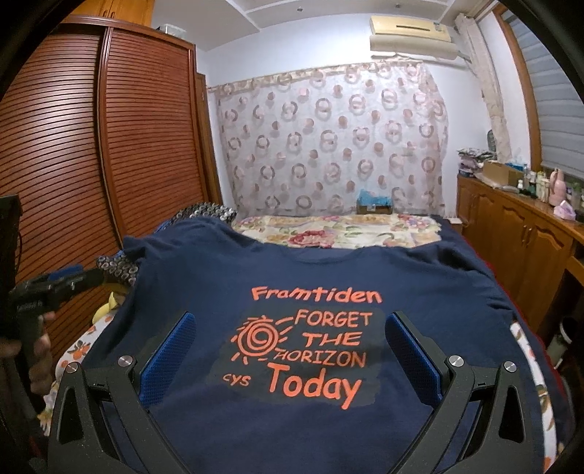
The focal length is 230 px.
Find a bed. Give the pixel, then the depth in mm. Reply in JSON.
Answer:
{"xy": [339, 228], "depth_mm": 1309}

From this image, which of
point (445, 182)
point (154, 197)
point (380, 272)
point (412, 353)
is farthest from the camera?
point (445, 182)

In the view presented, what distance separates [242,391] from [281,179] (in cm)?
211.0

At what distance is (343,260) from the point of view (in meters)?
0.40

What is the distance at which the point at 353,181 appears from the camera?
1.99m

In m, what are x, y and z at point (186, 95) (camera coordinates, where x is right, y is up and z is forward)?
(-0.621, 0.935, 1.034)

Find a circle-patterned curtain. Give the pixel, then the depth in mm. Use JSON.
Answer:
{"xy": [329, 143], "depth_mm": 1896}

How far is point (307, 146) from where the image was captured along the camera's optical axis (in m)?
1.95

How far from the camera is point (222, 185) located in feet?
7.20

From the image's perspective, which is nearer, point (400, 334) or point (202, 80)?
point (400, 334)

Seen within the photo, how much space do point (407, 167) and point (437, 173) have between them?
309 mm

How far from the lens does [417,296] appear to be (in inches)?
10.87

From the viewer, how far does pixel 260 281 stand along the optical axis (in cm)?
37.2

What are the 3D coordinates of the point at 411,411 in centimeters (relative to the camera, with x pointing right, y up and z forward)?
(10.5, -14.0, 13.5)

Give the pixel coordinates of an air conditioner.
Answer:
(411, 33)

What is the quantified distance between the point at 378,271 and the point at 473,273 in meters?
0.17

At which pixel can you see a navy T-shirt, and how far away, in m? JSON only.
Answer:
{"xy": [314, 276], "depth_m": 0.367}

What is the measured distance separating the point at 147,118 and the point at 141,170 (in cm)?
28.0

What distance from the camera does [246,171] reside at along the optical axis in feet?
7.13

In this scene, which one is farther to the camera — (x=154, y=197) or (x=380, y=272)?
(x=154, y=197)

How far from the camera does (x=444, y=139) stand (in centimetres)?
156.0
